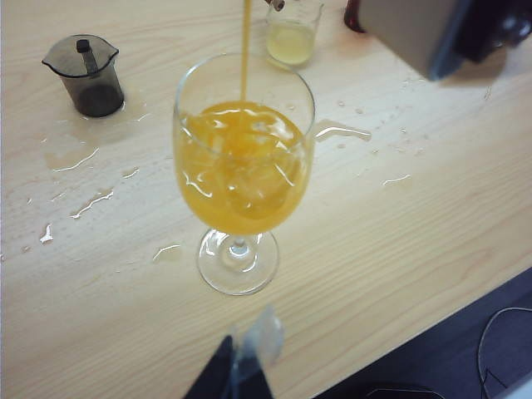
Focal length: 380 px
**side-to-side offset of the emptied measuring cup located at (x=81, y=58) from fingertips
No need to be exact.**
189 mm left

**What's the approach distance from the fingertips to the emptied measuring cup located at (x=81, y=58)? No need to be exact.**
341 mm

